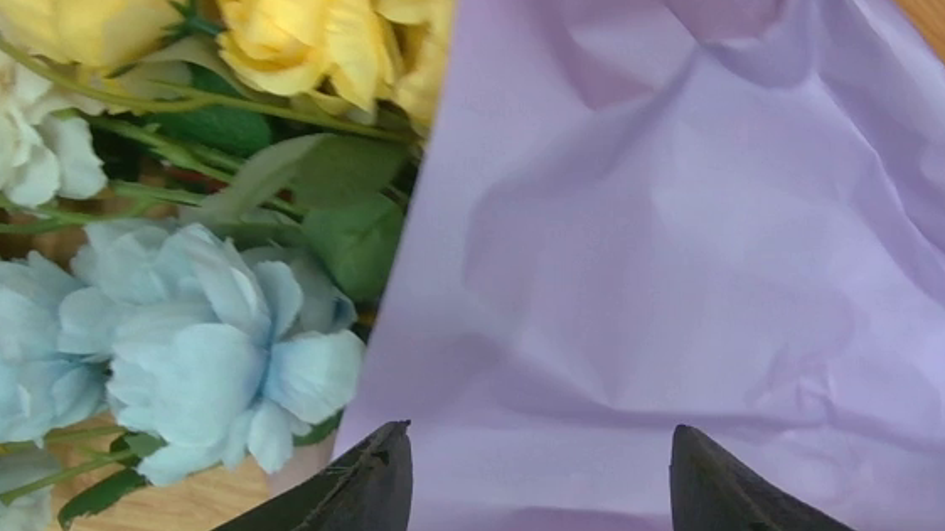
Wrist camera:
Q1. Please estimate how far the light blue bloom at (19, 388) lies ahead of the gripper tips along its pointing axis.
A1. 2.8 centimetres

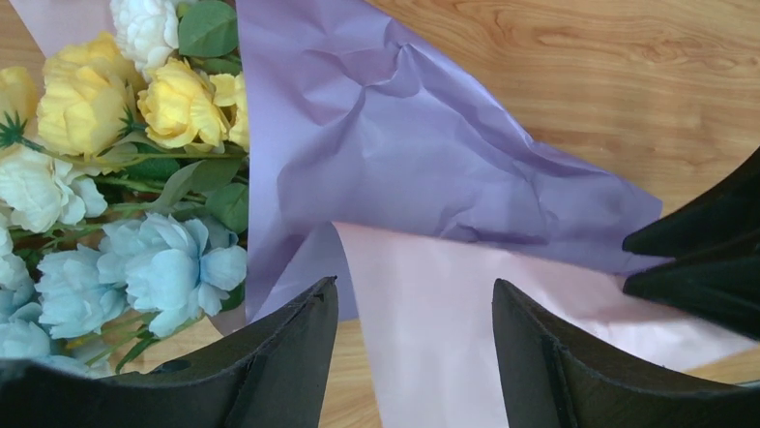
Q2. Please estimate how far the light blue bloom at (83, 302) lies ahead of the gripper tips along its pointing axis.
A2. 3.5 centimetres

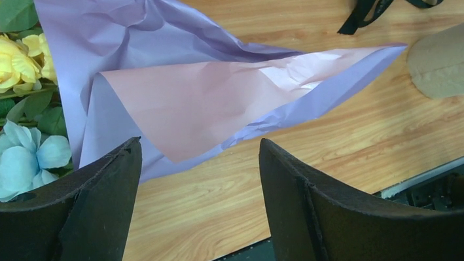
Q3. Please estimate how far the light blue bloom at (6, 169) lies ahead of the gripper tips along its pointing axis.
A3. 1.9 centimetres

